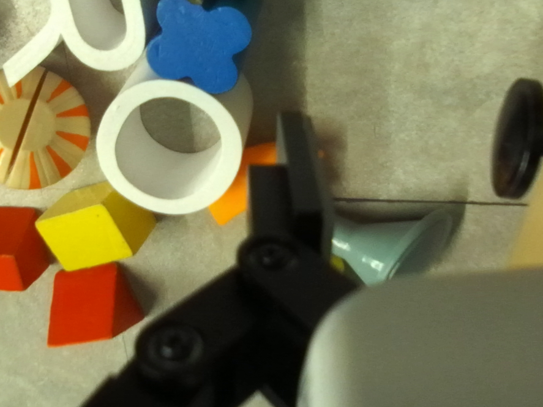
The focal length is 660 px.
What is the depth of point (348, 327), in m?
0.077
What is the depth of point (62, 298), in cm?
36.2
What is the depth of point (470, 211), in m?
0.311
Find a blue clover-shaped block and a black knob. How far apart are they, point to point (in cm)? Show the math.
Blue clover-shaped block: at (199, 43), depth ≈ 24.9 cm
Black knob: at (526, 142), depth ≈ 15.4 cm
Difference in the image plane ≈ 8.7 cm
Depth difference = 24.9 − 15.4 = 9.5 cm
Total distance = √(difference in the image plane² + depth difference²) = √(8.7² + 9.5²) = 12.9 cm
